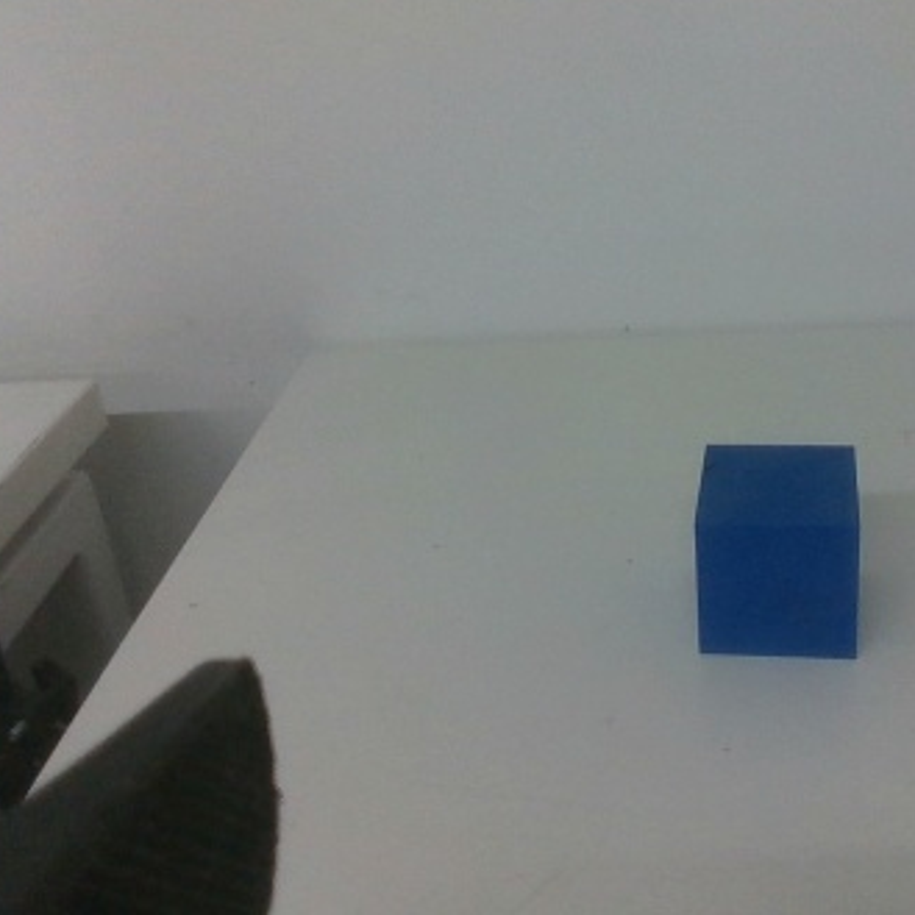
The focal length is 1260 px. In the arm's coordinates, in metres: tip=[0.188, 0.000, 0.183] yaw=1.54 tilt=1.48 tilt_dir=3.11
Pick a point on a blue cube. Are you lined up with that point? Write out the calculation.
Blue cube: pixel (780, 552)
Spot straight below the gripper: below the picture
Error right in the picture ~ 0.039 m
Error up in the picture ~ 0.237 m
Picture right, in the arm's axes = (cos(yaw), sin(yaw)) = (cos(1.54), sin(1.54)) = (0.031, 1.000)
Picture up, in the arm's axes = (-sin(yaw), cos(yaw)) = (-1.000, 0.031)
Move = error right * picture right + error up * picture up = 0.039 * (0.031, 1.000) + 0.237 * (-1.000, 0.031) = (-0.236, 0.046) m
New position = tip + move = (0.188, 0.000) + (-0.236, 0.046) = (-0.048, 0.046) m
Length of the move = sqrt((-0.236)**2 + 0.046**2) = 0.240 m
Lined up (within 0.02 m)? 0.240 >= 0.02, so no
